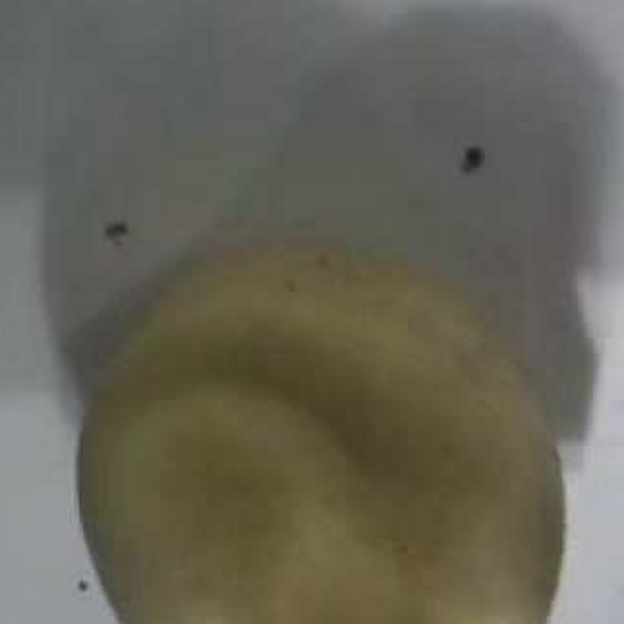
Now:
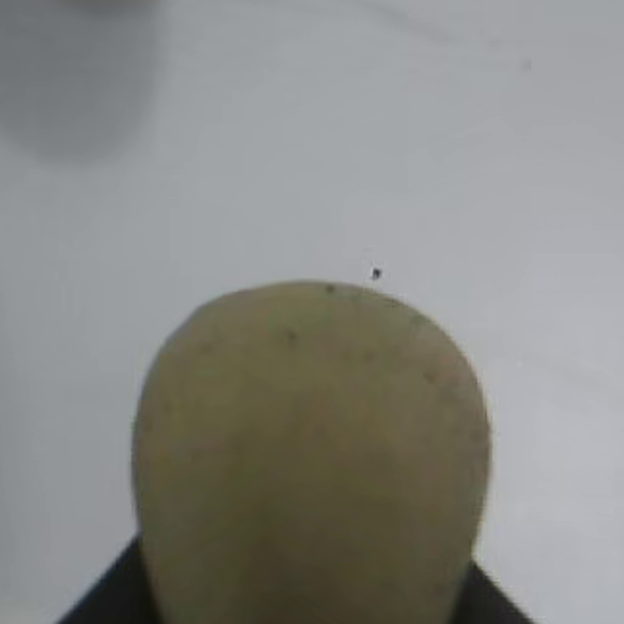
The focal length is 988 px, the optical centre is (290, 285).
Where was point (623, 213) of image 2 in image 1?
out of view
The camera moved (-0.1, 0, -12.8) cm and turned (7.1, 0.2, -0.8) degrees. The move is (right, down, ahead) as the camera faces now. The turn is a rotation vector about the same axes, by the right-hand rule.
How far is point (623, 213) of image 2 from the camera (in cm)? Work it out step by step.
In image 1: out of view, so can't triangulate
Estimated depth ~ 24.1 cm
